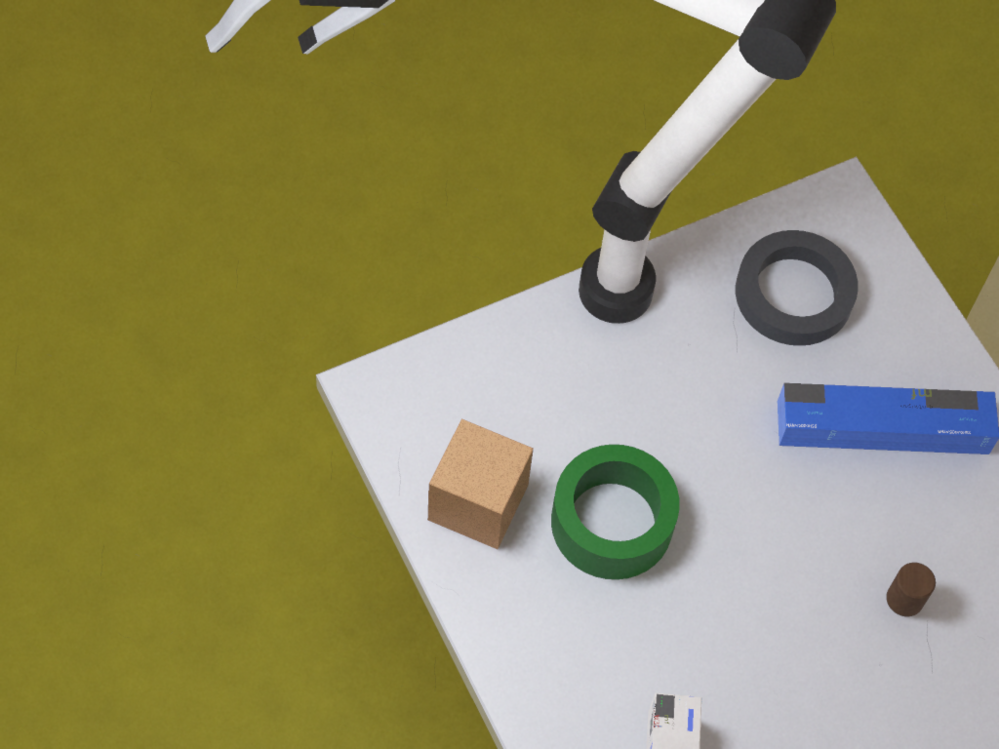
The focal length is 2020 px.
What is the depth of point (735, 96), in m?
1.537
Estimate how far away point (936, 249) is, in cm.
295.2
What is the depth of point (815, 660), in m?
1.740
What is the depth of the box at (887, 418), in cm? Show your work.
True size: about 5.7 cm
Endpoints: (886, 450), (889, 387)
Size in the image = sqrt((889 - 886)^2 + (450 - 387)^2) = 63 px
Depth = focal length * true size / size in the image = 2020 * 5.7 / 63 = 182.8 cm
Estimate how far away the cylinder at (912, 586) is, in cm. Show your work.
True size: about 5.1 cm
Endpoints: (895, 613), (925, 566)
Size in the image = sqrt((925 - 895)^2 + (613 - 566)^2) = 56 px
Depth = focal length * true size / size in the image = 2020 * 5.1 / 56 = 184.0 cm
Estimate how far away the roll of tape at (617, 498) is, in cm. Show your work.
True size: about 11.8 cm
Endpoints: (601, 578), (628, 446)
Size in the image = sqrt((628 - 601)^2 + (578 - 446)^2) = 135 px
Depth = focal length * true size / size in the image = 2020 * 11.8 / 135 = 176.6 cm
